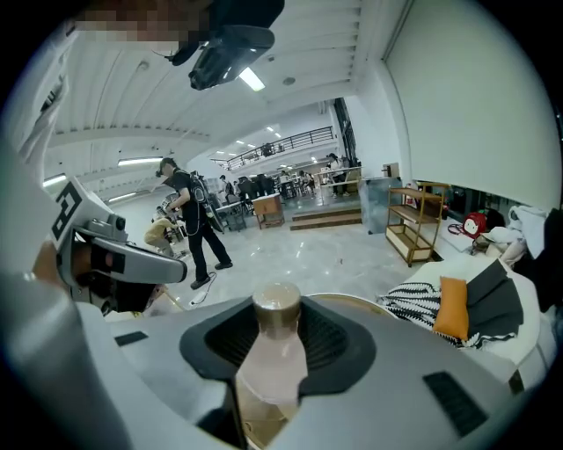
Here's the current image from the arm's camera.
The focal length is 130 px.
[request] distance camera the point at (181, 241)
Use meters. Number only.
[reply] 4.15
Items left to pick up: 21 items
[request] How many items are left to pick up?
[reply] There are 21 items left to pick up.
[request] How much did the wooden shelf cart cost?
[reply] Can't tell from the photo.
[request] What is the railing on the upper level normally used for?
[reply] Keeping people from falling.
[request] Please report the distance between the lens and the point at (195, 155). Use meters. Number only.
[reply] 3.36
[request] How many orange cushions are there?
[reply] There is one orange cushion.
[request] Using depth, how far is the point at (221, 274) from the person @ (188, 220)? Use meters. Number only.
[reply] 0.85
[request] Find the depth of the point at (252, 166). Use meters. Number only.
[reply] 4.62
